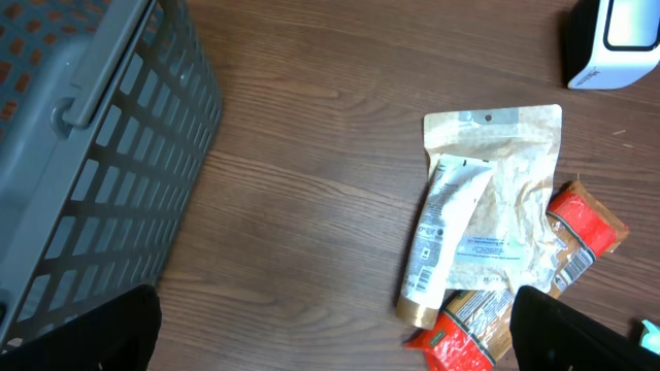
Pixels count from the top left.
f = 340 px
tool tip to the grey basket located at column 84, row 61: 187 mm
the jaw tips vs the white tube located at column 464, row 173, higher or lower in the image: Lower
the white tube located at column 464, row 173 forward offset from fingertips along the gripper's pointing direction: 303 mm
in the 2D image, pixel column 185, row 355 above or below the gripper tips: Below
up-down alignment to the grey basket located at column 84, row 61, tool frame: Up 54 mm
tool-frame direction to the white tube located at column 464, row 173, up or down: Down
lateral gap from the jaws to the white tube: Right 162 mm
